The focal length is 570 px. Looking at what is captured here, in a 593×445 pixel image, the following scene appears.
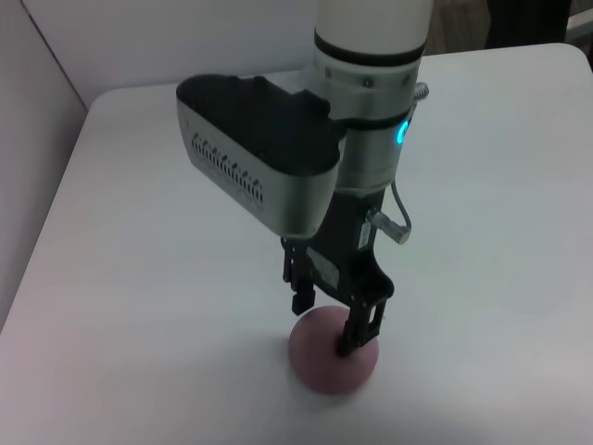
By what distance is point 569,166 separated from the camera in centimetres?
62.9

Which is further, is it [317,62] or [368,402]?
[368,402]

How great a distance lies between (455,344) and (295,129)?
0.326m

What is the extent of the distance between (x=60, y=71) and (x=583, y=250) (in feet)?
2.407

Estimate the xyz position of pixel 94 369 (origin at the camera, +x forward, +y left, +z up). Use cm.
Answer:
(56.9, 20.1, -14.0)

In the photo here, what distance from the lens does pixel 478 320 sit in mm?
538

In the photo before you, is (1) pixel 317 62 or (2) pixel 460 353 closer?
(1) pixel 317 62

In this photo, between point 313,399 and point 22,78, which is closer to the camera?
point 313,399

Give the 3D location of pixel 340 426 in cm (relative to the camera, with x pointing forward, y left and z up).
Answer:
(50.0, -3.9, -17.4)

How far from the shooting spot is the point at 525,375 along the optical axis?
1.646ft

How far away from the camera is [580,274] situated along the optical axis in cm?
55.1

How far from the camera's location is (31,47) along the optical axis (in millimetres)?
771

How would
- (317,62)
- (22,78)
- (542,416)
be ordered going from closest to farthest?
(317,62) < (542,416) < (22,78)

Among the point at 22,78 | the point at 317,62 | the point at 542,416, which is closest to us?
the point at 317,62

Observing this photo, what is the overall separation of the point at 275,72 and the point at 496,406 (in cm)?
56.3

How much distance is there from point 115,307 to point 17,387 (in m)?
0.120

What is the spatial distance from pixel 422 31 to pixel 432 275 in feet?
1.085

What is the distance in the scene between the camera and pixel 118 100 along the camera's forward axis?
82.1 cm

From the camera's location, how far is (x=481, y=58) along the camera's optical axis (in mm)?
764

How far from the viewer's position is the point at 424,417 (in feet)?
1.615

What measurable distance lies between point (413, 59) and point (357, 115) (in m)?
0.041

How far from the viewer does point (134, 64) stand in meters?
0.838

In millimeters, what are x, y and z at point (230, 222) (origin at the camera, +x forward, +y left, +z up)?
(653, 76, 7)
